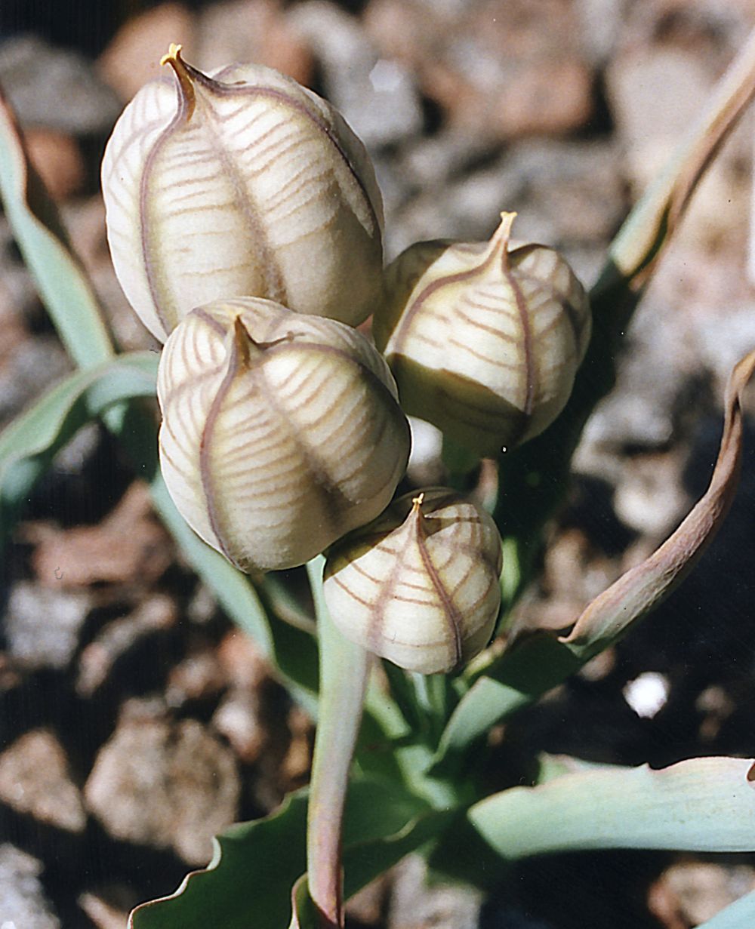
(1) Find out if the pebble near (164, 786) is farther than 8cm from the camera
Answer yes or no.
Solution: yes
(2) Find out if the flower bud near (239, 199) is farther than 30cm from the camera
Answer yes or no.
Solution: no
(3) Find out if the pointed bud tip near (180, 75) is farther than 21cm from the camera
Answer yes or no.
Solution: no
